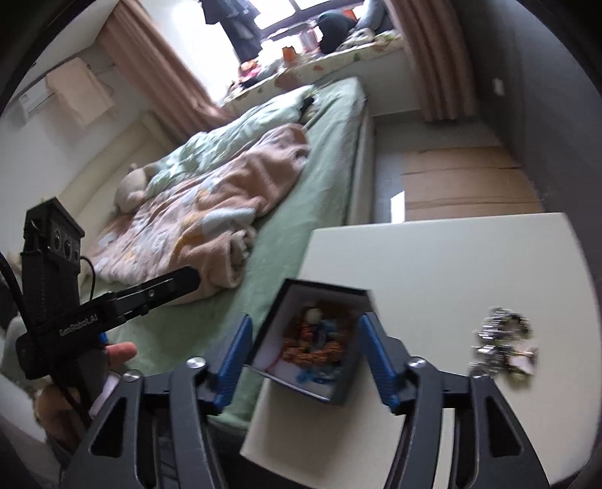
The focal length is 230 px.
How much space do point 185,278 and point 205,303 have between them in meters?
0.289

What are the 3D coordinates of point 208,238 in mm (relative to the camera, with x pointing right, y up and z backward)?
(-179, 39, -409)

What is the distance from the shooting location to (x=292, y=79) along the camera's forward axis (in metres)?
1.351

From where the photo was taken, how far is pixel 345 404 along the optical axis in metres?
0.213

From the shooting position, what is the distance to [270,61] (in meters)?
1.722

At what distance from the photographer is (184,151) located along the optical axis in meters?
1.204

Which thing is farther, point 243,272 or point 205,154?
point 205,154

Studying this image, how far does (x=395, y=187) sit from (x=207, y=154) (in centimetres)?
93.5

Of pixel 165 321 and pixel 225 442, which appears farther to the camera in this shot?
pixel 165 321

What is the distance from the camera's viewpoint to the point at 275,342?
0.881ft

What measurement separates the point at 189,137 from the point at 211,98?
0.494 meters

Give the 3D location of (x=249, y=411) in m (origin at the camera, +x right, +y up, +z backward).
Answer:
(-0.073, -0.200, -0.253)

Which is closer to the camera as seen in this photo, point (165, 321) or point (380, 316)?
point (380, 316)

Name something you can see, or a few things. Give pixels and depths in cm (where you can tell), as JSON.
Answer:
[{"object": "silver ornament", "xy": [504, 346]}, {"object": "box", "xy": [350, 376], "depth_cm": 21.5}]

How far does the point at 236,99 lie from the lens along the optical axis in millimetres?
1582

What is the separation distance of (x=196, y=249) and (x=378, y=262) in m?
0.305

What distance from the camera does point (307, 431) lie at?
207 millimetres

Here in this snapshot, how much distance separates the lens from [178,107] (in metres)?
1.556
